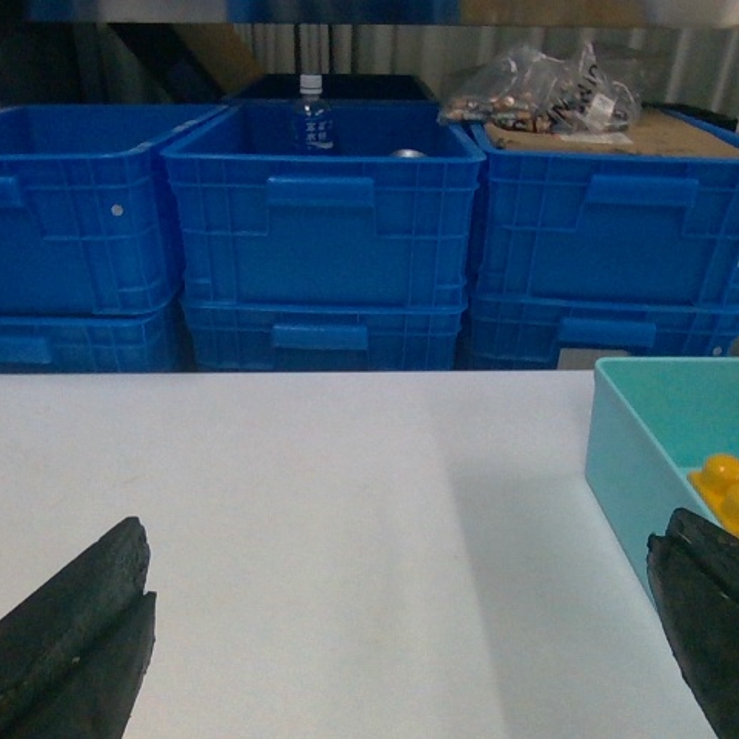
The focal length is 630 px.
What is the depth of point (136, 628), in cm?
9.6
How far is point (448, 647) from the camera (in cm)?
36.6
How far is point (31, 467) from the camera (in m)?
0.516
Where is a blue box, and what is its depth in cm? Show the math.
Location: (357, 224)
Edges: (179, 206), (470, 206)
Size in the image = 470 - 179 = 291 px
Actual size ≈ 29.0 cm
Distance from the camera = focal length * actual size / size in the image = 630 * 29.0 / 291 = 62.8 cm
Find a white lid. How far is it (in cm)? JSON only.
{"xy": [310, 80], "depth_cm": 86.5}
